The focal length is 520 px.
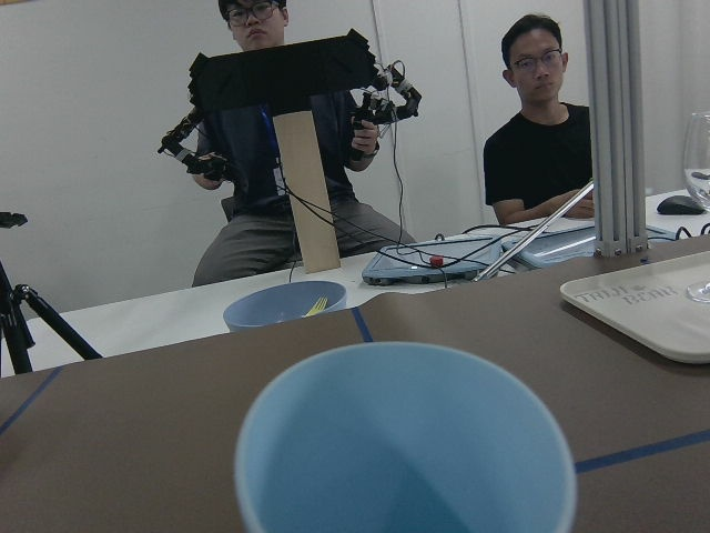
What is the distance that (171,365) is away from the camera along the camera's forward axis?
627 mm

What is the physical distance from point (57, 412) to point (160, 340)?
1.533 ft

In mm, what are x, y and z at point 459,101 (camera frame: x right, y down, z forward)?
(514, -828, 2546)

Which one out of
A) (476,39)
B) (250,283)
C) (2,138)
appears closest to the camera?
(250,283)

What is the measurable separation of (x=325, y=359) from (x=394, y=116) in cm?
121.3

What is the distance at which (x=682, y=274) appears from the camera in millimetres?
632

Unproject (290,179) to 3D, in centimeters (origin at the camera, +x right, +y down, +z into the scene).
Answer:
(-15.9, -21.9, 125.2)

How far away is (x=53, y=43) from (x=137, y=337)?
176.6 cm

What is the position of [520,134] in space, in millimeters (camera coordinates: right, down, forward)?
(541, -441, 1692)

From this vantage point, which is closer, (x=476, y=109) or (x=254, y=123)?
(x=254, y=123)

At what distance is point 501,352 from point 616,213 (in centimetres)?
33.4

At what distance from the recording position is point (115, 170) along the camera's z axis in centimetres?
233.7

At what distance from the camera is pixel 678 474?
1.078ft

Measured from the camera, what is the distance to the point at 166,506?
381 mm

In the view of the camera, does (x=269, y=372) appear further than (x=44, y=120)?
No

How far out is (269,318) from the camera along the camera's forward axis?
86.5 cm

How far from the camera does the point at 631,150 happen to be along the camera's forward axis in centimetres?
70.2

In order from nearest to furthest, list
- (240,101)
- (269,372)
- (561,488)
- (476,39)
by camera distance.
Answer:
(561,488), (269,372), (240,101), (476,39)

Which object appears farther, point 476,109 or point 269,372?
point 476,109

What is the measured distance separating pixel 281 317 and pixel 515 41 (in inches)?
48.90

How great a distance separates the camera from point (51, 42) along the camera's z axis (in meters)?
2.165

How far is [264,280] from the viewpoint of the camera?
4.319 feet

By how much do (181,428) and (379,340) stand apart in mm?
232
